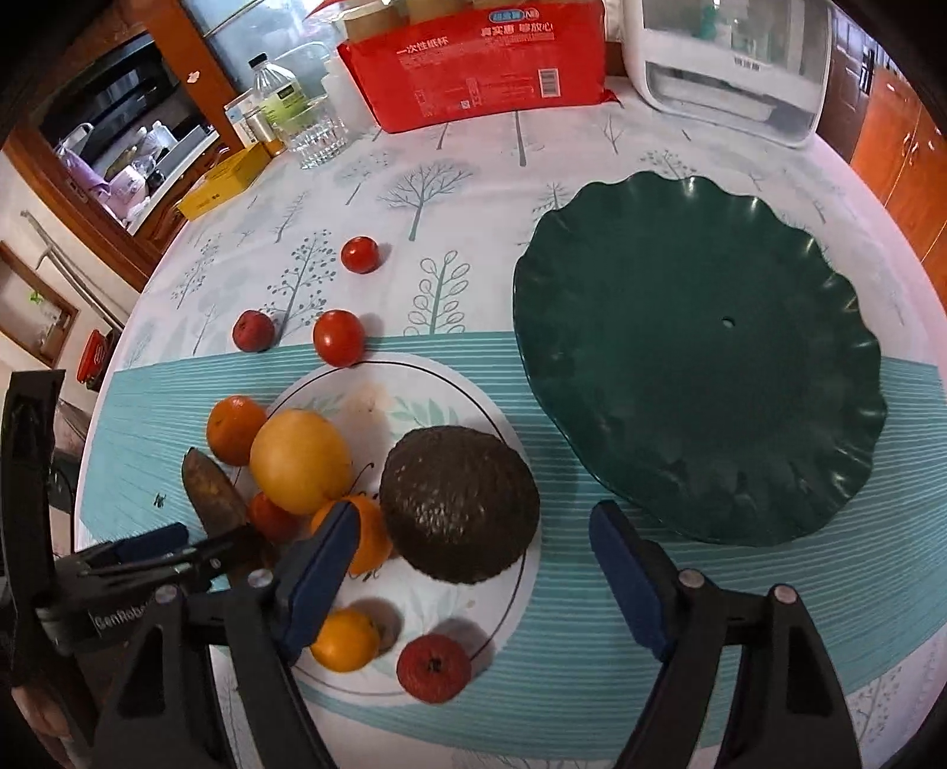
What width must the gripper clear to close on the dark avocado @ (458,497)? Around 0.059 m.
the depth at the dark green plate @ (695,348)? Around 0.163 m.
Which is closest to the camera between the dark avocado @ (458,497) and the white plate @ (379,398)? The dark avocado.
